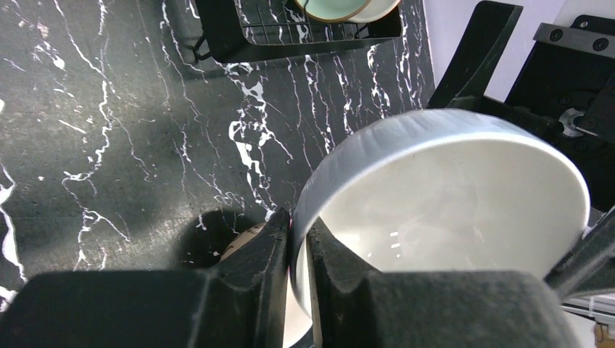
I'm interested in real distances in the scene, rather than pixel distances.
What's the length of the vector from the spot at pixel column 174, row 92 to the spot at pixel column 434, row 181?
The spot at pixel column 434, row 181 lies at a distance from the spot at pixel column 174, row 92 of about 22.9 cm.
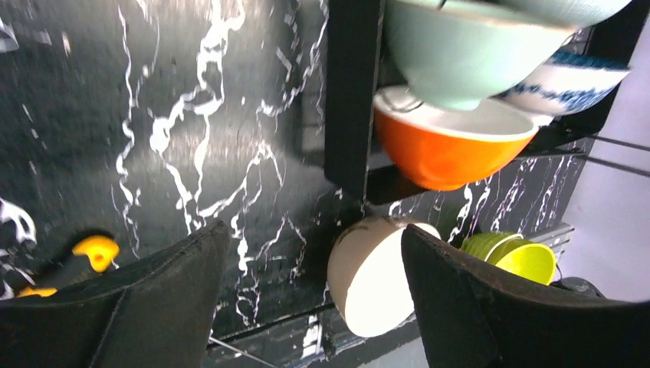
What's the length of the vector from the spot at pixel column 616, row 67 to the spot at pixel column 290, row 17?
The spot at pixel column 290, row 17 lies at a distance from the spot at pixel column 616, row 67 of about 25.8 cm.
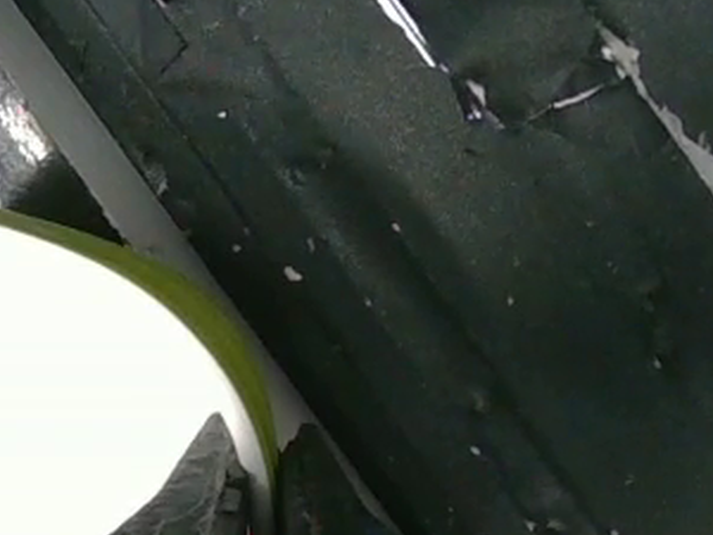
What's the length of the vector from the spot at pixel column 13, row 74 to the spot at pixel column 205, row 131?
The spot at pixel column 205, row 131 lies at a distance from the spot at pixel column 13, row 74 of about 3.6 cm.
